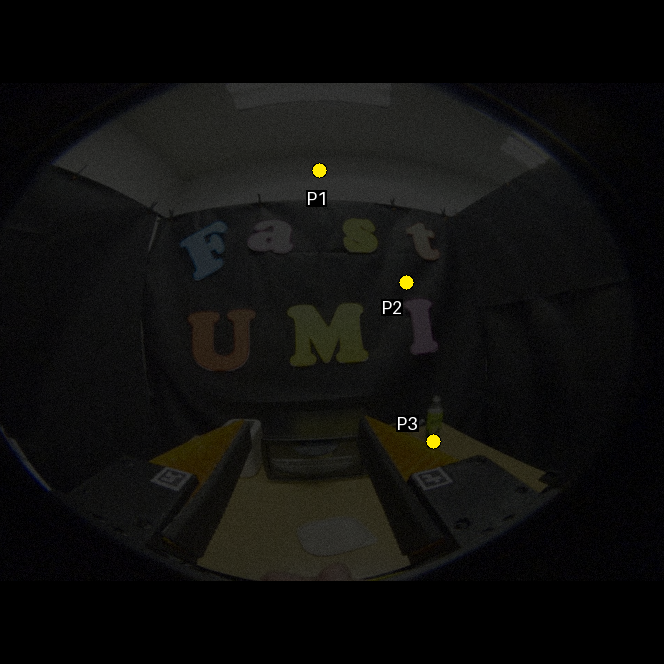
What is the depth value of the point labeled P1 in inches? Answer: about 50.4 in
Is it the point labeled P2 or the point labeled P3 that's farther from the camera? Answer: the point labeled P2
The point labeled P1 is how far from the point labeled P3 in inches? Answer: about 81.0 in
